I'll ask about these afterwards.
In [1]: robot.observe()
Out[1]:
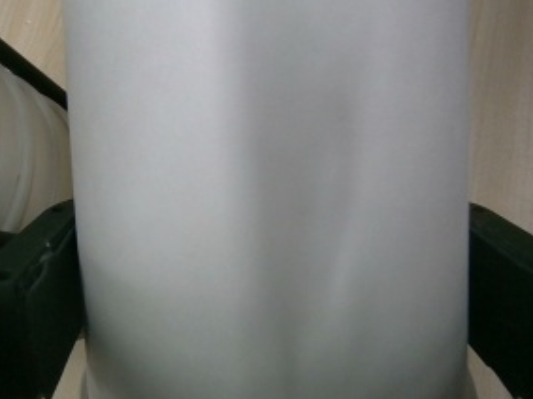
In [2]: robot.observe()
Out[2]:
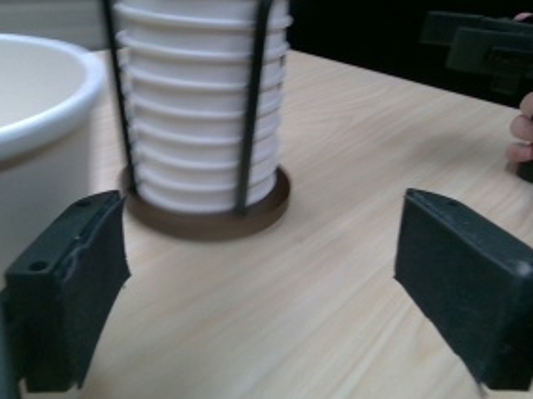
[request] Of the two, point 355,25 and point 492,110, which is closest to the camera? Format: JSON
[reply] {"answer": "point 492,110"}
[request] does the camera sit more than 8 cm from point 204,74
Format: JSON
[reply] {"answer": true}
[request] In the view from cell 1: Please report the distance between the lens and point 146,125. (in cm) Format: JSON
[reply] {"answer_cm": 5.2}
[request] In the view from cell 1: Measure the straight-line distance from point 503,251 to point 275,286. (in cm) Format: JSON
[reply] {"answer_cm": 3.9}
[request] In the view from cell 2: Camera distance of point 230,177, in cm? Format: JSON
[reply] {"answer_cm": 21.5}
